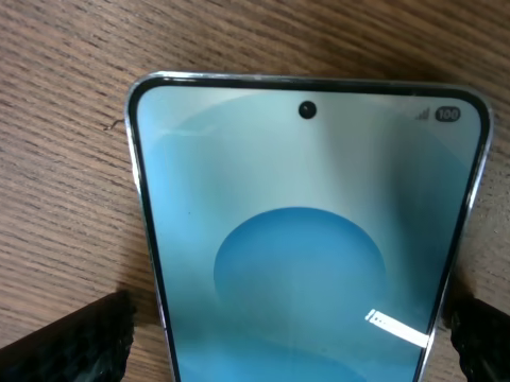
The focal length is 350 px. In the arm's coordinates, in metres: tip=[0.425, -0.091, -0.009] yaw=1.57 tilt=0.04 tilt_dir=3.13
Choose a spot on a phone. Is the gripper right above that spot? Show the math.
Phone: pixel (304, 202)
Going straight down, the gripper lands at: (295, 313)
Offset right in the picture ~ 0.002 m
Offset up in the picture ~ 0.035 m
Picture right, in the arm's axes = (cos(yaw), sin(yaw)) = (cos(1.57), sin(1.57)) = (0.001, 1.000)
Picture up, in the arm's axes = (-sin(yaw), cos(yaw)) = (-1.000, 0.001)
Move = offset right * picture right + offset up * picture up = 0.002 * (0.001, 1.000) + 0.035 * (-1.000, 0.001) = (-0.035, 0.002) m
New position = tip + move = (0.425, -0.091) + (-0.035, 0.002) = (0.390, -0.089) m
Distance to move = sqrt((-0.035)**2 + 0.002**2) = 0.035 m
Lined up (within 0.02 m)? 0.035 >= 0.02, so no
